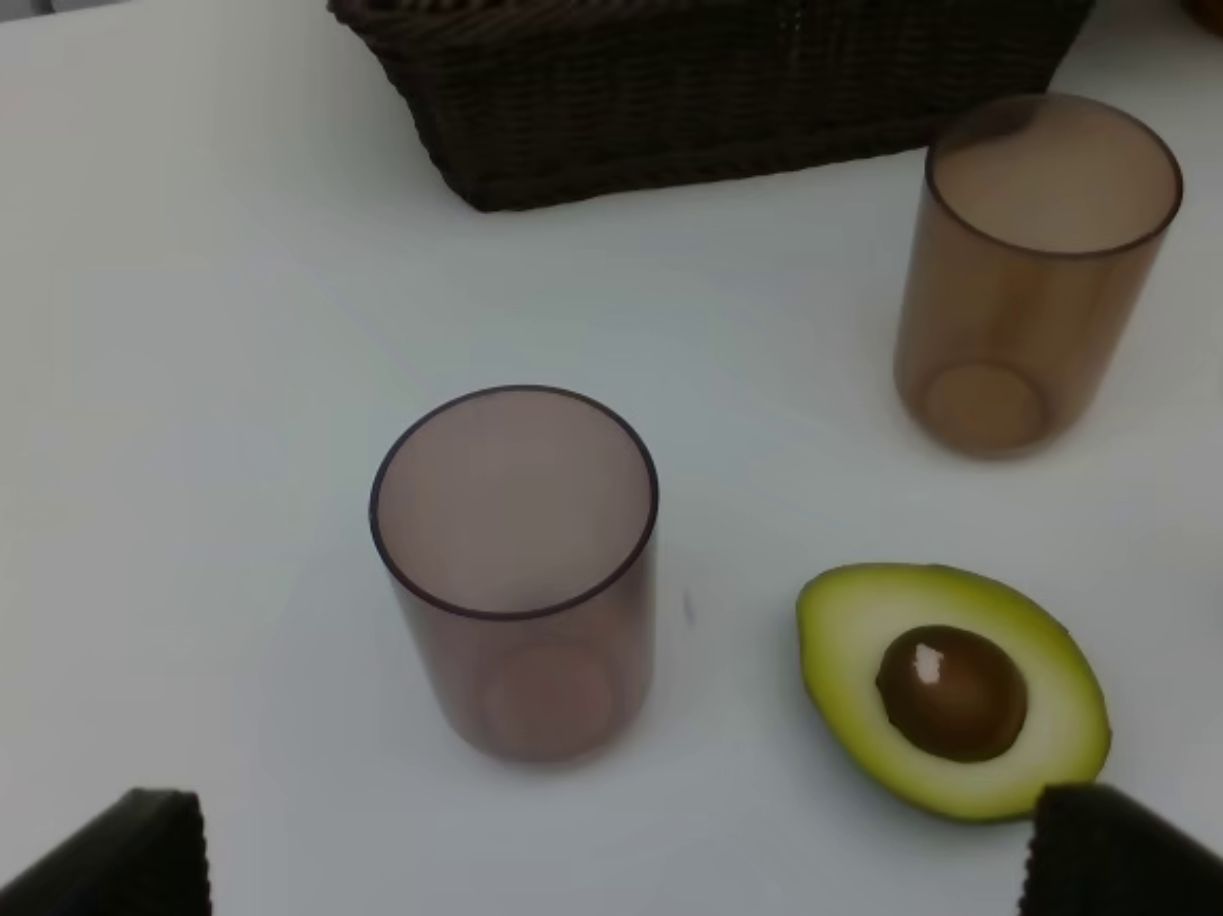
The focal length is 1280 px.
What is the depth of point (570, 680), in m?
0.33
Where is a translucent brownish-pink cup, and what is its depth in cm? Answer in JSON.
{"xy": [517, 574], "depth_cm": 39.7}
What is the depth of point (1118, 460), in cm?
43.5
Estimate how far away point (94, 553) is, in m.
0.44
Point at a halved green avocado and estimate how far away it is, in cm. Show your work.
Pixel: (951, 686)
Opposite edges: (809, 692), (1101, 692)
Size in the image = 1101 - 809 = 292 px
True size ~ 7.6 cm
Distance = focal length * true size / size in the image = 1280 * 7.6 / 292 = 33.3 cm
